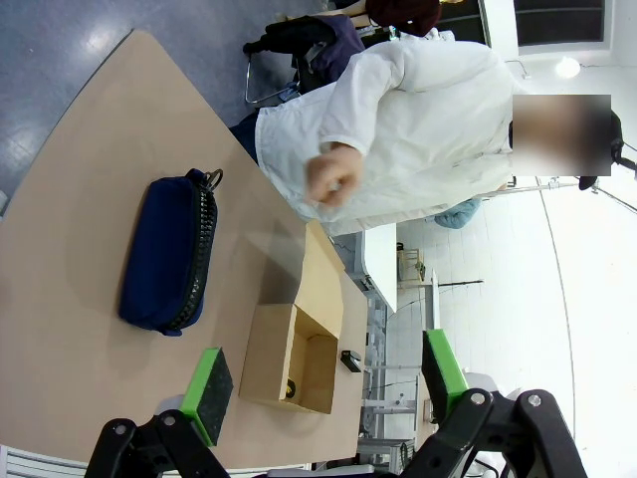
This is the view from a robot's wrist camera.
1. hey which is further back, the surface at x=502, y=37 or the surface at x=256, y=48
The surface at x=502, y=37 is deeper.
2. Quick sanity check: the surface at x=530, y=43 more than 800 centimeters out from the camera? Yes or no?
no
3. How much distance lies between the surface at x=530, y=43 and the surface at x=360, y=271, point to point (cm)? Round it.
They're about 470 centimeters apart.
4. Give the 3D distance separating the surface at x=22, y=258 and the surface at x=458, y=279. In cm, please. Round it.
Around 447 centimeters, point to point.
